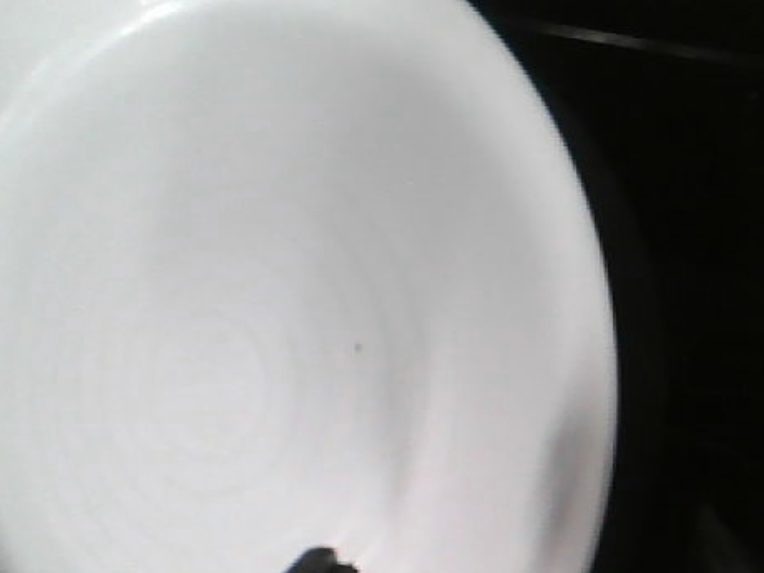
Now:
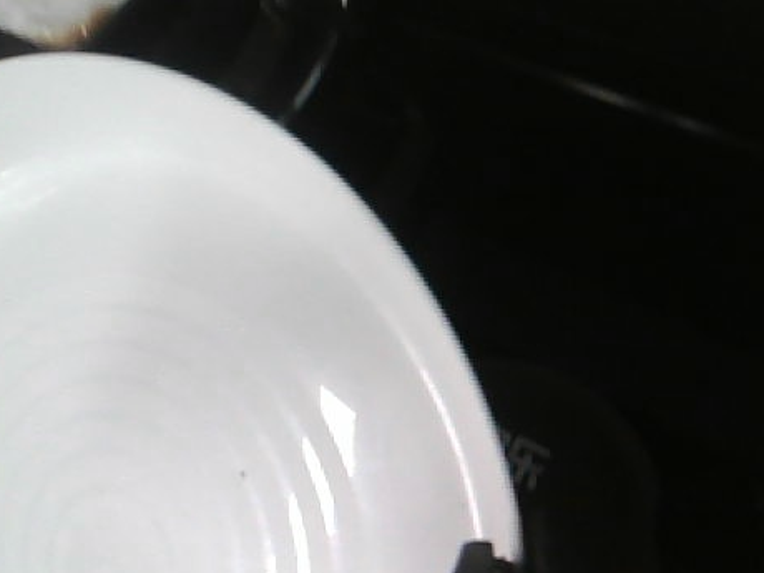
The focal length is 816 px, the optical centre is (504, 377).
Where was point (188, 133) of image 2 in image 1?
out of view
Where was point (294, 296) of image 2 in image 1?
out of view
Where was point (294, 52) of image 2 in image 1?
out of view
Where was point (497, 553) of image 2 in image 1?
on the gripper
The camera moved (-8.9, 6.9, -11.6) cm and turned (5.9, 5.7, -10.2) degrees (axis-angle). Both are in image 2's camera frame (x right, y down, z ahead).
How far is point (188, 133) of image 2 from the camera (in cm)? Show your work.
Same point in image 1: out of view, so can't triangulate
Depth by eye ≈ 13.6 cm
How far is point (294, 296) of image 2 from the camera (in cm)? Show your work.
Same point in image 1: out of view, so can't triangulate
Depth by eye ≈ 13.5 cm
